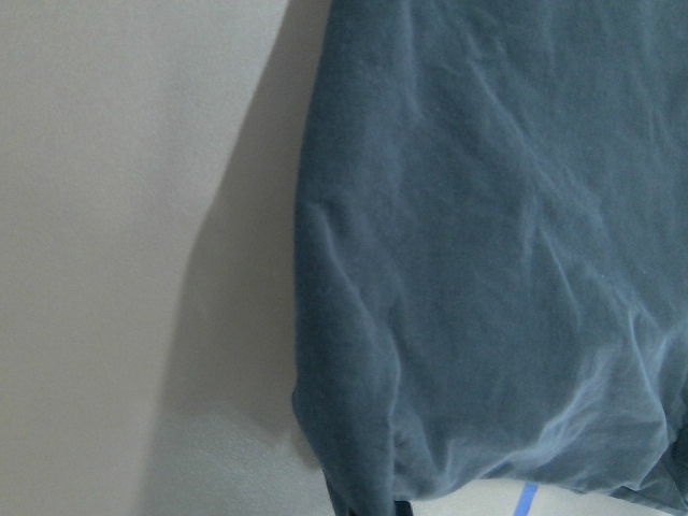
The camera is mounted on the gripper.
> How far does the camera sit from the point at x=618, y=376? Roughly is fine.
0.22 m
> Taking 0.41 m as the threshold, is the point at x=530, y=355 beyond it from the camera?
Nope
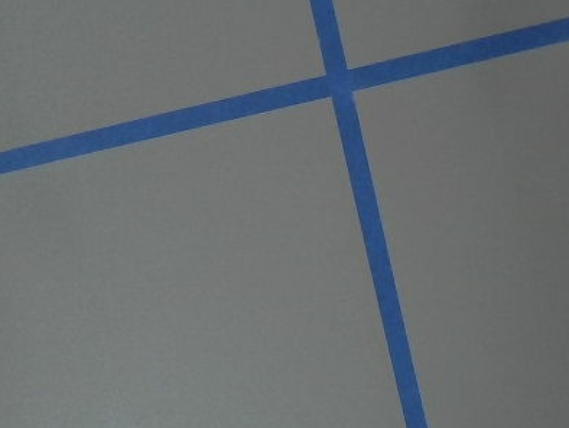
> How far does the camera sit from the point at x=159, y=284? Roughly is fine.
0.32 m
> Taking 0.7 m as the threshold, is the point at x=9, y=381 beyond it from the camera?
Nope
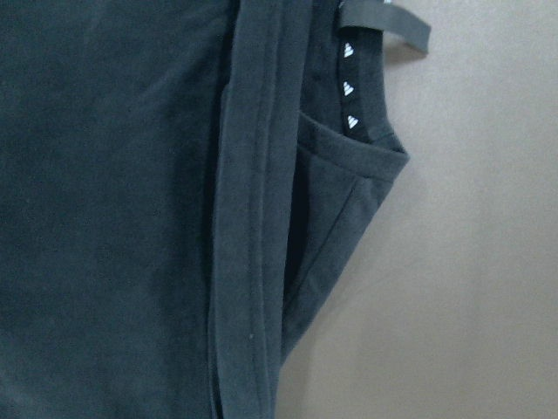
> How far does the camera sit from the point at x=431, y=163? Roughly is fine.
0.21 m
> Taking 0.085 m as the threshold, is the point at x=17, y=143 beyond it from the camera?
Yep
